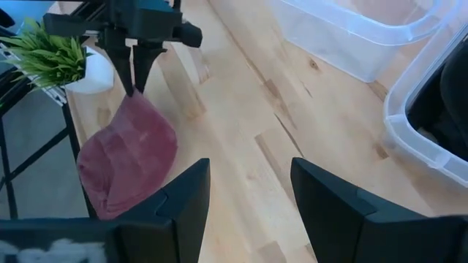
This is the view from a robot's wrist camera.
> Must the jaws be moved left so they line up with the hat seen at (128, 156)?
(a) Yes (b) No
a
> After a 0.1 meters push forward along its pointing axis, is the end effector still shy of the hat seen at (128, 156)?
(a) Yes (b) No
a
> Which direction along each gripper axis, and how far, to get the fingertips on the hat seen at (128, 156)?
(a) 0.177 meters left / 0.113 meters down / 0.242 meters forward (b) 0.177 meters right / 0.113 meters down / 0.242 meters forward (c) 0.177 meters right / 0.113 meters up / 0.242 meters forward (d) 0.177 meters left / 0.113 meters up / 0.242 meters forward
a
